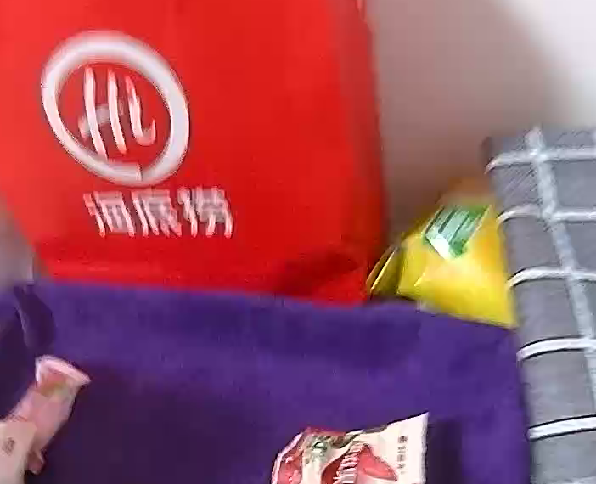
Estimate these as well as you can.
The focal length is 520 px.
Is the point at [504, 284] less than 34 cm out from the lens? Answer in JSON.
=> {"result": true}
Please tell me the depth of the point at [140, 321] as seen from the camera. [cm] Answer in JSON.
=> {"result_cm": 31.8}
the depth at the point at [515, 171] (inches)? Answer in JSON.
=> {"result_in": 11.0}
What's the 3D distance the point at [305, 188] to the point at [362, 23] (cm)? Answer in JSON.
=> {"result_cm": 9.5}
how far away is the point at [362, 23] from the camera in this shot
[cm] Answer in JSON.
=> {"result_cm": 25.9}
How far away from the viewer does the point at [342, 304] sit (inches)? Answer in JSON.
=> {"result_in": 11.0}
